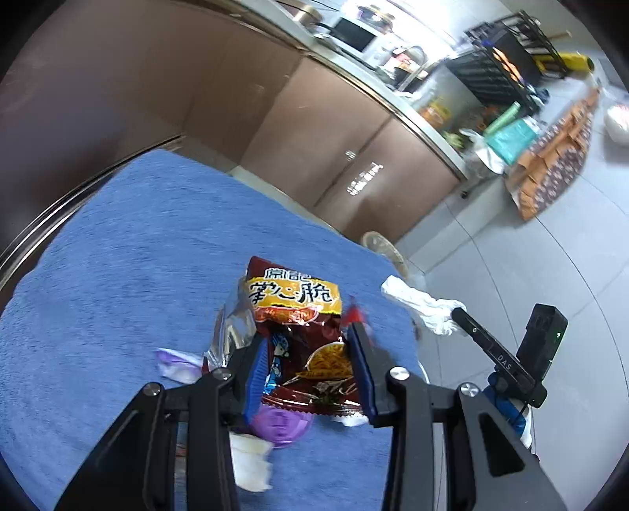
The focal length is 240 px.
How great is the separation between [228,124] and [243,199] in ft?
1.62

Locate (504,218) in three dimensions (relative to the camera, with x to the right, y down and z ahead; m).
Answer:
(0.818, -0.195, 0.766)

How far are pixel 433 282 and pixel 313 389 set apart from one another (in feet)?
3.53

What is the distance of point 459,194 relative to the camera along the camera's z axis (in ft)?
3.01

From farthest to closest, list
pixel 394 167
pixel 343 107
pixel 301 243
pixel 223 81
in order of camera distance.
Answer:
1. pixel 394 167
2. pixel 343 107
3. pixel 223 81
4. pixel 301 243

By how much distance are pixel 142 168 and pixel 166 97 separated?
16.3cm

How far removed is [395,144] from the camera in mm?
912

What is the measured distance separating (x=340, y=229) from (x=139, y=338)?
1.15 meters

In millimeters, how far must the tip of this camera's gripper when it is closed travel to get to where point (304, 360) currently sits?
27

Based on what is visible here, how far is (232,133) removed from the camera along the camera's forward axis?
0.76 metres

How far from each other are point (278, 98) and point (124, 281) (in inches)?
39.31

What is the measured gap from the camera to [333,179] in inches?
42.65

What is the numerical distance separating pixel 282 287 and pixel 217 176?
12.72 inches

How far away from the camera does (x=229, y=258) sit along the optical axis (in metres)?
0.30

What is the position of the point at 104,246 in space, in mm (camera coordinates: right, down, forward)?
(-232, -20, 197)

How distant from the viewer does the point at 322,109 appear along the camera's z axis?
0.87 meters

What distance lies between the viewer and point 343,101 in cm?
83.5

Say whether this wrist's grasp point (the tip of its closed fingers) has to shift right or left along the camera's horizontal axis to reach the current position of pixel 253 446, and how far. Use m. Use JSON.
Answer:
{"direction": "left", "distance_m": 0.050}

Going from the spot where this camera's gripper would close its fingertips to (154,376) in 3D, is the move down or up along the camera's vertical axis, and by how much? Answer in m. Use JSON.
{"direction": "down", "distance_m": 0.067}

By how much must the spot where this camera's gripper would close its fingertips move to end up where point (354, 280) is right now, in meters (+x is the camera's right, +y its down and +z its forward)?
(0.075, -0.007, 0.289)

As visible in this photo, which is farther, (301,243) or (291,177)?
(291,177)

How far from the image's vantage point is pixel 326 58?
0.71 meters

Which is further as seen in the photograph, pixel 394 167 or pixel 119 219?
pixel 394 167

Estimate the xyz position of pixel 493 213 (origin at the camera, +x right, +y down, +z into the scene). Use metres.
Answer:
(0.793, -0.221, 0.816)

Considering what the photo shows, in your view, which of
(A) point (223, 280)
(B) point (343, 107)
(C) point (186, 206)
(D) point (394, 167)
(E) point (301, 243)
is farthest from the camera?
(D) point (394, 167)

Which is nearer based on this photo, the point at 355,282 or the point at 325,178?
the point at 355,282

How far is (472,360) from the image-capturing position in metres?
0.62
